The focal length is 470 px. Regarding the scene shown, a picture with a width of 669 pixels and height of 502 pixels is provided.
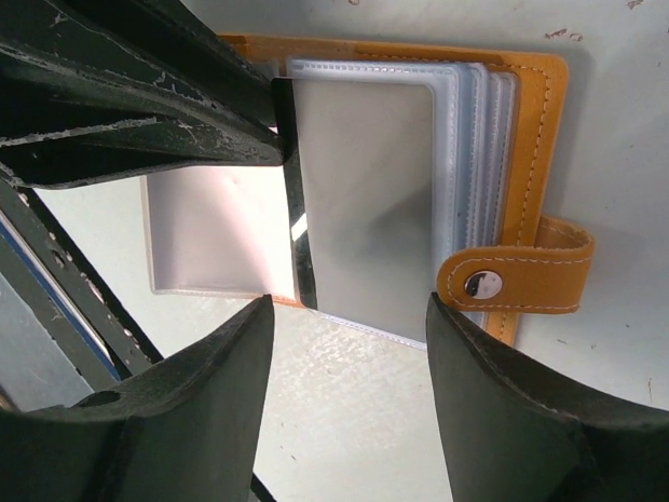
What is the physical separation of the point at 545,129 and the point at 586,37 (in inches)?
0.86

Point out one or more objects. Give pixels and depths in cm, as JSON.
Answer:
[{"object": "card holder", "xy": [528, 146], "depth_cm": 11.8}, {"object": "credit card", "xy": [368, 189], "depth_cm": 14.2}, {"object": "small silver stud", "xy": [481, 283], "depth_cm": 12.0}]

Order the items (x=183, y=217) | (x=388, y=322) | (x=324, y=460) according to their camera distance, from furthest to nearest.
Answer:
1. (x=324, y=460)
2. (x=183, y=217)
3. (x=388, y=322)

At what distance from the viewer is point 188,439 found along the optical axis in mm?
73

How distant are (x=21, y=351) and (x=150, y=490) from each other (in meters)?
0.500

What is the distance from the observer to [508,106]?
11.5cm

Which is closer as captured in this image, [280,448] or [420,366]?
[420,366]

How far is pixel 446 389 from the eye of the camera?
0.118 m

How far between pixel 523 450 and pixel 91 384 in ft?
1.324

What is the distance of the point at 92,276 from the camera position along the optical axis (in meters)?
0.313

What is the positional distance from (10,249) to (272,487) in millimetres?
265

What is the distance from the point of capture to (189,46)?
0.129 m

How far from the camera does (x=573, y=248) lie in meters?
0.121

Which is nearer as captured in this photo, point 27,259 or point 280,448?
point 280,448

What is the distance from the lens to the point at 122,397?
7.4 centimetres

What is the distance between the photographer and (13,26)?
9.9 cm

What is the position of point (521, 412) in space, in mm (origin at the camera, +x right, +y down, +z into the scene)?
(28, 24, 67)

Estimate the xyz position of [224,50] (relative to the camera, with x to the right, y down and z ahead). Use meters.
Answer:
(-0.031, -0.058, 0.136)
